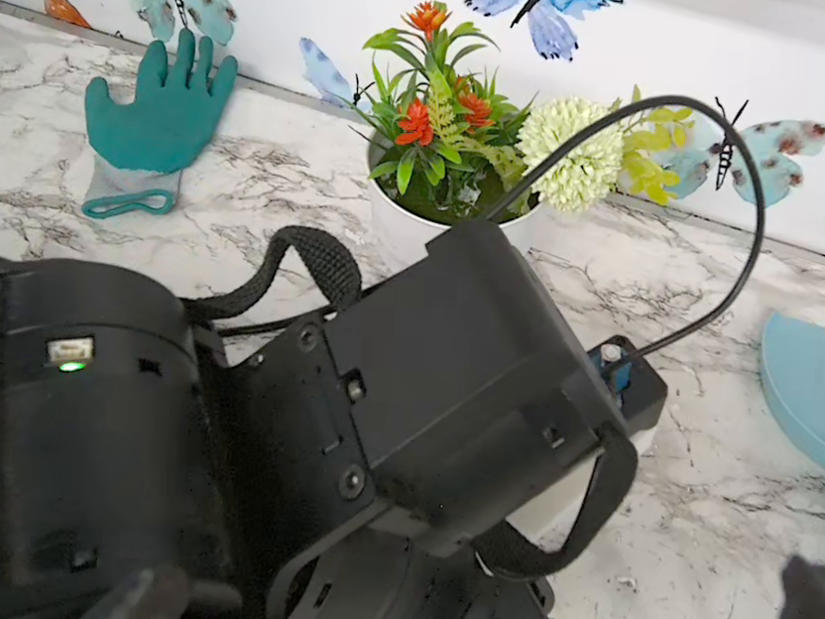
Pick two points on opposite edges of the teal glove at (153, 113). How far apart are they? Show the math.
True span ≈ 15.1 cm
Endpoints: (95, 150), (236, 62)
Span in pixels = √((236 − 95)² + (150 − 62)²) = 166 px
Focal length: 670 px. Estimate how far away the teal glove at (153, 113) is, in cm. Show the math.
Distance = focal length × true span ÷ span in pixels = 670 × 15.1 ÷ 166 = 60.9 cm
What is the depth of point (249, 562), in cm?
13.6
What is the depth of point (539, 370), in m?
0.14
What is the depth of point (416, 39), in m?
0.40
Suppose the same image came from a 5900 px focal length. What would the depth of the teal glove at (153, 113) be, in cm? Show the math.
Distance = focal length × true span ÷ span in pixels = 5900 × 15.1 ÷ 166 = 536.7 cm
